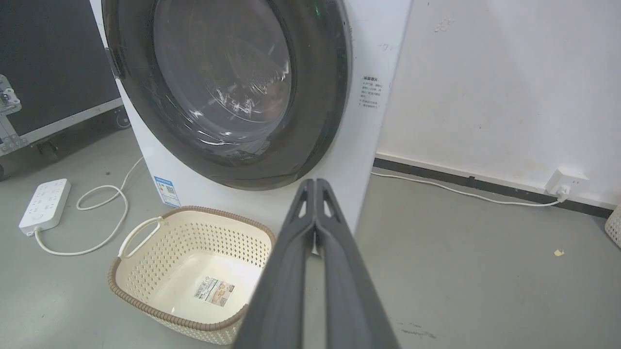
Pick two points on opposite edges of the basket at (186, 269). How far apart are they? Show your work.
Actual span ≈ 25.5 cm
Opposite edges: (164, 324), (211, 209)
Span in the image = sqrt((211 - 164)^2 + (324 - 209)^2) = 124 px
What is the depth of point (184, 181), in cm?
65.0
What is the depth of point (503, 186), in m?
0.891
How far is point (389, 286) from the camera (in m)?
0.607
